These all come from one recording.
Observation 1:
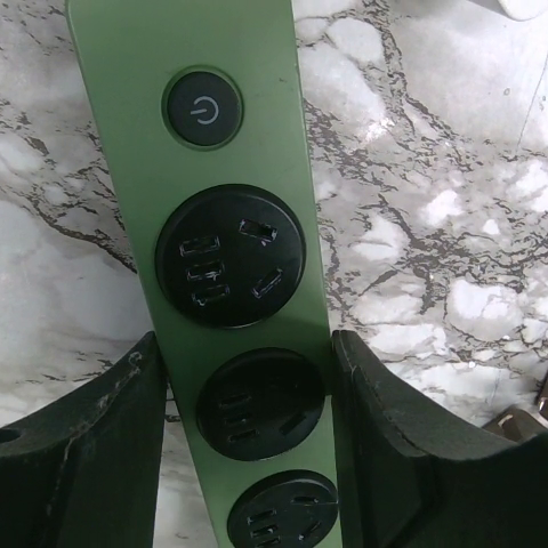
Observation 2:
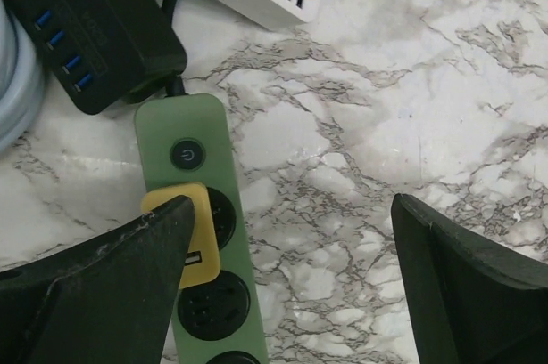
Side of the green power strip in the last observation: left.
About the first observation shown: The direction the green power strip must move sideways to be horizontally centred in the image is right.
